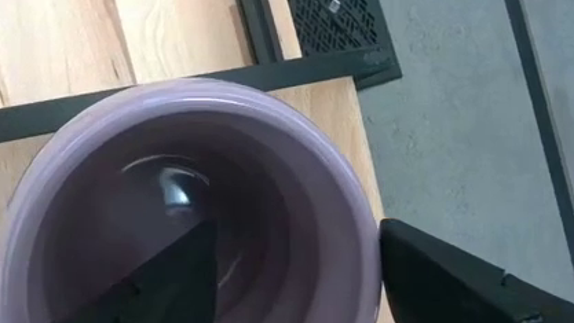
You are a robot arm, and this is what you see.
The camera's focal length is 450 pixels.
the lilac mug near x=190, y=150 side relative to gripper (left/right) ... left
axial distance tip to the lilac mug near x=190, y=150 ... 3 centimetres
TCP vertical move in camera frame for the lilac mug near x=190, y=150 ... up
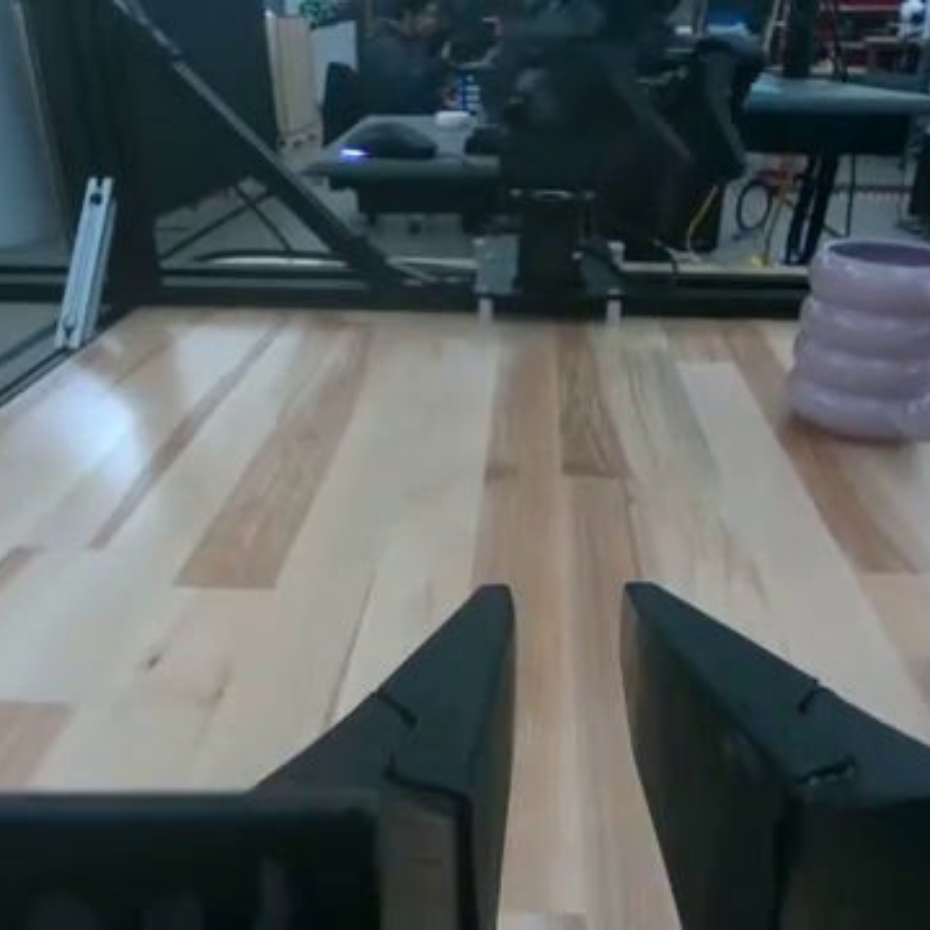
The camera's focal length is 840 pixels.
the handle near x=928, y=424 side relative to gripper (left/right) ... right
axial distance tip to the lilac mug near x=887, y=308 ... 37 centimetres
